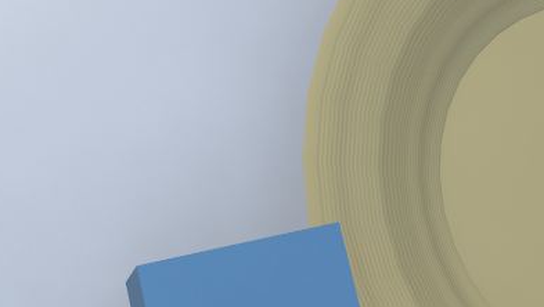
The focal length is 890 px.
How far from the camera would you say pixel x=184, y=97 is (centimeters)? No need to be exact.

around 21 cm

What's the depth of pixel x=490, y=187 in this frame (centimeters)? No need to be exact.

around 22 cm

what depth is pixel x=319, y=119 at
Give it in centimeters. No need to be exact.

around 20 cm

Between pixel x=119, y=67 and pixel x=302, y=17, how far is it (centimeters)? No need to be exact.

around 5 cm

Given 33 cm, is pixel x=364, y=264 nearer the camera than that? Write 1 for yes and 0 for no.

1

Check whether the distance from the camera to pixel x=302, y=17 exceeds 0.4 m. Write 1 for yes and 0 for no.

0

